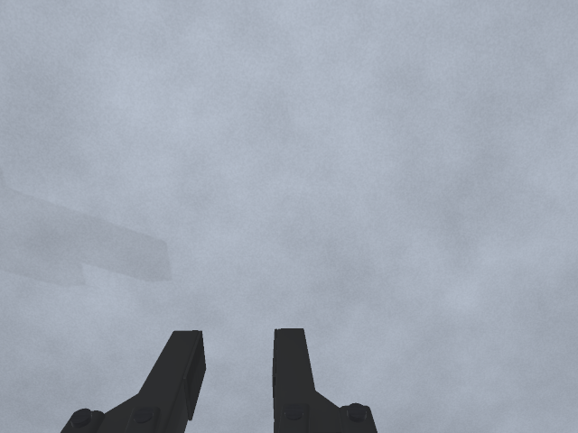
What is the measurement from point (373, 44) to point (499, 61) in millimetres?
45

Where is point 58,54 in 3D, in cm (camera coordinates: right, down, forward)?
(-7.7, -5.4, 13.4)

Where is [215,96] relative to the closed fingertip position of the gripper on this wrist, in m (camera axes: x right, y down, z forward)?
(-0.009, -0.086, 0.003)

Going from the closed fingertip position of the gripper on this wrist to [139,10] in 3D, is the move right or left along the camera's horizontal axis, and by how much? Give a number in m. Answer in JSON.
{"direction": "left", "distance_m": 0.032}

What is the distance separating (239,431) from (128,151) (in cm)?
13.2

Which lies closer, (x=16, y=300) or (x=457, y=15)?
(x=457, y=15)

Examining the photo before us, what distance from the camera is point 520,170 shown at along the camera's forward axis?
0.15 m

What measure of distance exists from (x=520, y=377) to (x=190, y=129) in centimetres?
17.6

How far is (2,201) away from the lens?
0.485 ft

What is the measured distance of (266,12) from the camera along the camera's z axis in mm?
133

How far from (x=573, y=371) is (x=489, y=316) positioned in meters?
0.05

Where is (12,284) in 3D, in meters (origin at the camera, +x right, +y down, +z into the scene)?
(-0.108, 0.027, 0.158)

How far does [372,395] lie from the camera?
180 mm

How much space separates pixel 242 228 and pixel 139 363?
7.5 centimetres

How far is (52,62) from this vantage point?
0.442 feet

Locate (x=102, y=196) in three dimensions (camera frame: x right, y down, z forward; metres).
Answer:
(-0.069, -0.007, 0.149)

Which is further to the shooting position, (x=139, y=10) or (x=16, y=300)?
(x=16, y=300)

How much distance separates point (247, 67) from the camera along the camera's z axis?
13.7 cm

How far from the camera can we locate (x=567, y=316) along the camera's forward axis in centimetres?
17.1

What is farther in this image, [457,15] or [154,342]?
[154,342]

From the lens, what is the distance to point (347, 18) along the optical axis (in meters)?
0.13

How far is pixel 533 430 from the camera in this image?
0.19m

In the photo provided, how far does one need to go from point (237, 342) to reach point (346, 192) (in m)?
0.08

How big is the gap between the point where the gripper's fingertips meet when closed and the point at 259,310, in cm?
2.9
